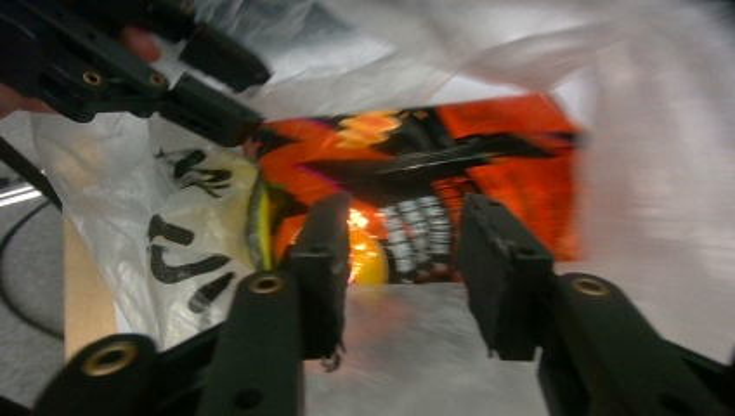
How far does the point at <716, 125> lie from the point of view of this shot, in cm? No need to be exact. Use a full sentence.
The depth of the point at <716, 125> is 29 cm.
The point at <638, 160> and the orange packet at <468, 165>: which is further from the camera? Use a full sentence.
Between the point at <638, 160> and the orange packet at <468, 165>, the one lying at greater depth is the point at <638, 160>.
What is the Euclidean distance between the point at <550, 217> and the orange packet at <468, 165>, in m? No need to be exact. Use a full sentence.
The vector from the point at <550, 217> to the orange packet at <468, 165> has a length of 0.05 m.
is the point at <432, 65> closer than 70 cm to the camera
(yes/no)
Yes
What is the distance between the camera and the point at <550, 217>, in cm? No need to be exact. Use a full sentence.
The distance from the camera to the point at <550, 217> is 17 cm.
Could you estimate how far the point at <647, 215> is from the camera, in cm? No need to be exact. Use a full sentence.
The point at <647, 215> appears at a camera distance of 24 cm.
